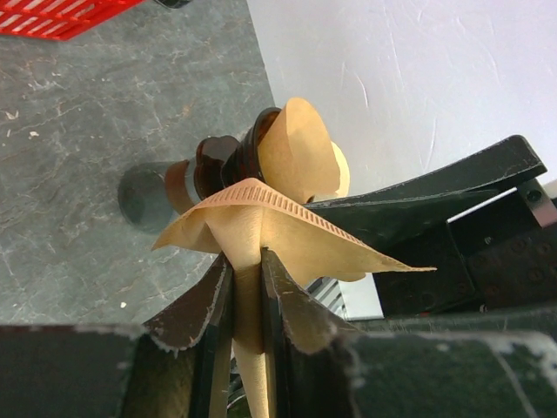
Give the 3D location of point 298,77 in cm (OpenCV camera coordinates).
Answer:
(4.1, -27.4, 79.1)

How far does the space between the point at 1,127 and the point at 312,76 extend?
585 mm

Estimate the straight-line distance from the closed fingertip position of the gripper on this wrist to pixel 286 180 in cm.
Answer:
16.8

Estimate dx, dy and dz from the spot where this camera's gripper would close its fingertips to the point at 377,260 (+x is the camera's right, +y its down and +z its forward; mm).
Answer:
(53, 3, 12)

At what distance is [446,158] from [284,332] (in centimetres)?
70.3

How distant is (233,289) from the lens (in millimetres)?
129

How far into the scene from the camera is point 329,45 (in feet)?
2.441

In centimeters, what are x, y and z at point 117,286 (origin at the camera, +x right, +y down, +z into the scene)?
(-18.2, 8.7, 41.0)

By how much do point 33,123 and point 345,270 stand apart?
35.8 cm

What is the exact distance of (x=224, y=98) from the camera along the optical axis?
2.084ft

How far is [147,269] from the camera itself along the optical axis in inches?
17.64

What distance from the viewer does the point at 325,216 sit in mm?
180

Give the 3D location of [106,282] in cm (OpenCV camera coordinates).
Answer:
(-18.9, 8.1, 39.9)

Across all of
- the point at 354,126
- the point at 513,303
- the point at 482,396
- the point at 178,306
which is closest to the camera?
the point at 482,396

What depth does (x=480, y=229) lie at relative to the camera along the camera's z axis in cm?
20.5

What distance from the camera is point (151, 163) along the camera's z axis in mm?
480

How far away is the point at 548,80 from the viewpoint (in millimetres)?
604

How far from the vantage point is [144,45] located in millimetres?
502

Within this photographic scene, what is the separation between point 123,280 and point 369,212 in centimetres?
33.3

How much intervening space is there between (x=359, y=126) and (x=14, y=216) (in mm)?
611

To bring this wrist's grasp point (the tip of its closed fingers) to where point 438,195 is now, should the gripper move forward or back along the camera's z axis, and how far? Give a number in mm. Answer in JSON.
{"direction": "forward", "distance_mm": 34}

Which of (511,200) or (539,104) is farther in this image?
(539,104)

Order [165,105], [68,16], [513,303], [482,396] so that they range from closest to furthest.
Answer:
[482,396] < [513,303] < [68,16] < [165,105]

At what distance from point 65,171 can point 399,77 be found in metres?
0.583

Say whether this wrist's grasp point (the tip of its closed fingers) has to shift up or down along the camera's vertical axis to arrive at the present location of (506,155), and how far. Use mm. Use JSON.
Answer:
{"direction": "up", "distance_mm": 44}

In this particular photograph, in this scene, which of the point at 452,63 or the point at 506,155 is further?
the point at 452,63

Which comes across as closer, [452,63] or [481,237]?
[481,237]
